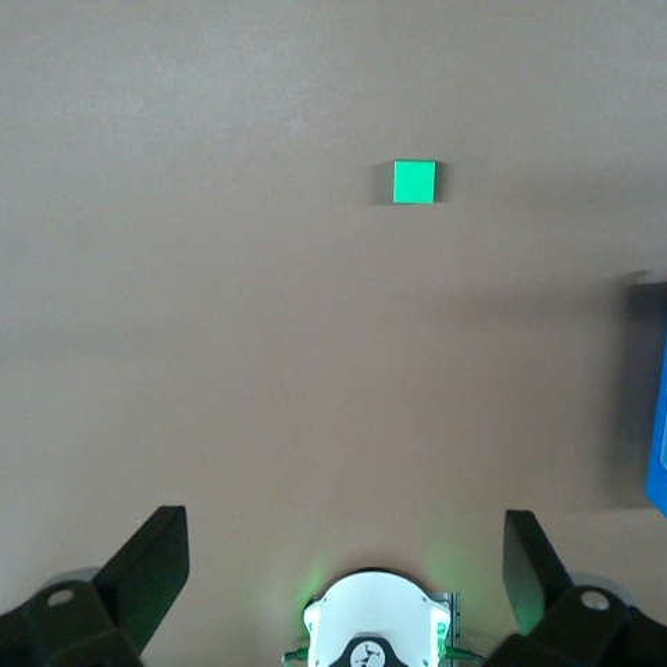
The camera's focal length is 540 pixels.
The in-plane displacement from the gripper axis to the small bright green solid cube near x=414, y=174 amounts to 4.0 centimetres right and 17.8 centimetres up.
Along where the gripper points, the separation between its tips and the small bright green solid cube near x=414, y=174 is 31.8 centimetres.
